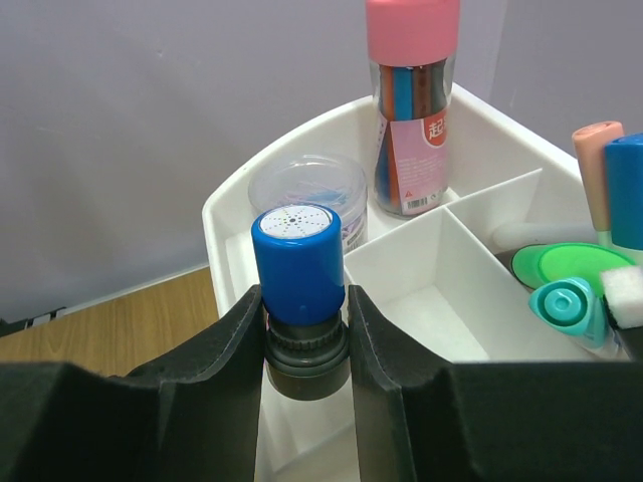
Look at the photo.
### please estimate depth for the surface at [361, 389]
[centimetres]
10 centimetres

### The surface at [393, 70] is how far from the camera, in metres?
0.18 metres

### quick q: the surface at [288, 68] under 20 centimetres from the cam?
nope

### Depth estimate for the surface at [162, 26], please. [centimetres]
38 centimetres

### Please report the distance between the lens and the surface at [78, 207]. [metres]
0.47 metres

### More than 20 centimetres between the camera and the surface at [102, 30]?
yep

